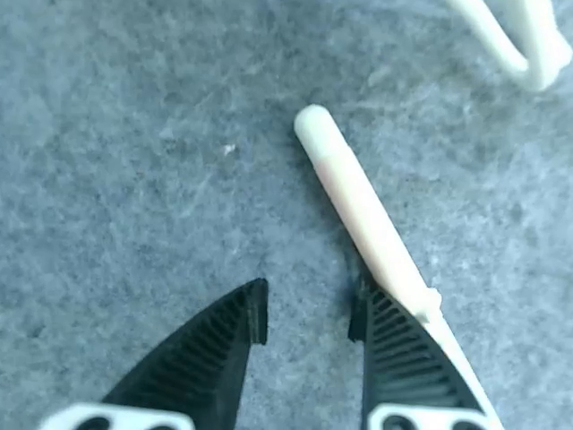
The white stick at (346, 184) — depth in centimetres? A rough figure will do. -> I'd estimate 11 centimeters.
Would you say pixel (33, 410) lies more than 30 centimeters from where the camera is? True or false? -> false
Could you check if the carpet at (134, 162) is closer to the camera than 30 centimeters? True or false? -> true
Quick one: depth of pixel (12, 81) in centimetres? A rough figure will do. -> The camera is 12 centimeters from pixel (12, 81).
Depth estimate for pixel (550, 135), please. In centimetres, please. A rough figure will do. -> Depth: 12 centimeters.
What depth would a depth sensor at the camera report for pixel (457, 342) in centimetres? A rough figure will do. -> 12 centimeters.
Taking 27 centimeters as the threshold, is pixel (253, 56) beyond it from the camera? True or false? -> false
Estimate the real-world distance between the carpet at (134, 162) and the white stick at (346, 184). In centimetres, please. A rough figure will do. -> approx 6 centimeters
